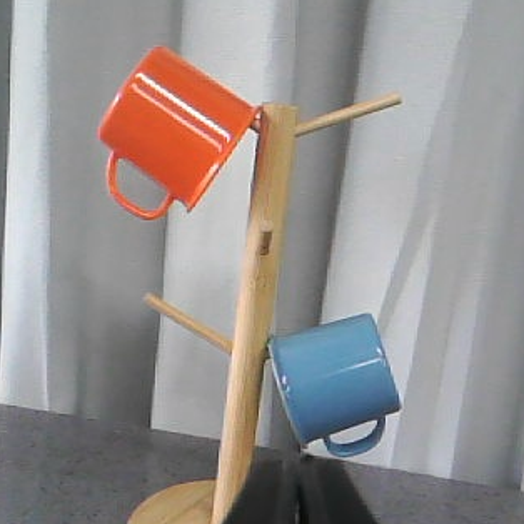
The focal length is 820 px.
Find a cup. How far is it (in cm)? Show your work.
Location: (336, 382)
Edges: (284, 404), (391, 372)
Size in the image = sqrt((391 - 284)**2 + (404 - 372)**2) = 112 px
Actual size ~ 6.8 cm
Depth = focal length * actual size / size in the image = 820 * 6.8 / 112 = 49.8 cm
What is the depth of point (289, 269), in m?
0.68
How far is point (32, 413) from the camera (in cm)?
70.5
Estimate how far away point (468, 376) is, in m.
0.67
